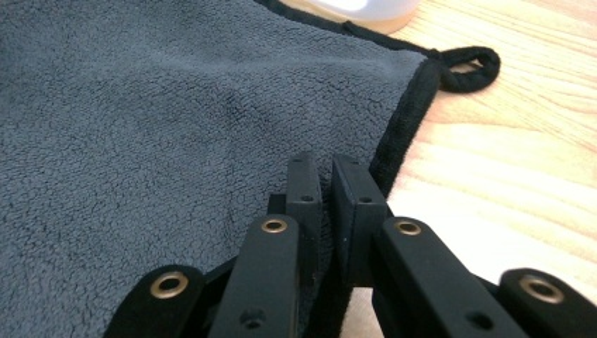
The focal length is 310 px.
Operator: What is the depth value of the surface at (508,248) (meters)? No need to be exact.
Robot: That's 0.11 m.
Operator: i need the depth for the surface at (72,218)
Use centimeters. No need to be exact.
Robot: Somewhere near 9 cm.
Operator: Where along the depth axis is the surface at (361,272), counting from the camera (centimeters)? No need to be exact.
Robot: The depth is 8 cm.
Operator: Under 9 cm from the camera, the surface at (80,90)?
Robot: no
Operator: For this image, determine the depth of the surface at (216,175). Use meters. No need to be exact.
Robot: I'd say 0.10 m.
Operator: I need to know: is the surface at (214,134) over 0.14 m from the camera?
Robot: no
